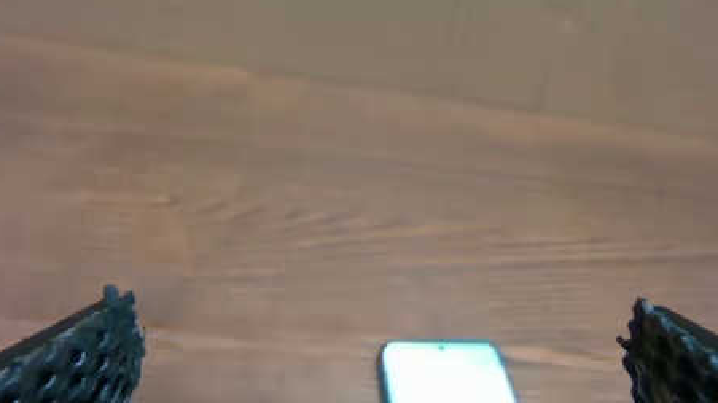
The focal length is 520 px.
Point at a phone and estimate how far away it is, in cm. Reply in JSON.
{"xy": [448, 391], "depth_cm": 29.3}
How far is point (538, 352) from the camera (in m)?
0.336
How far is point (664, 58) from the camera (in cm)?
66.7
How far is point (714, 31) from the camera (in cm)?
65.4
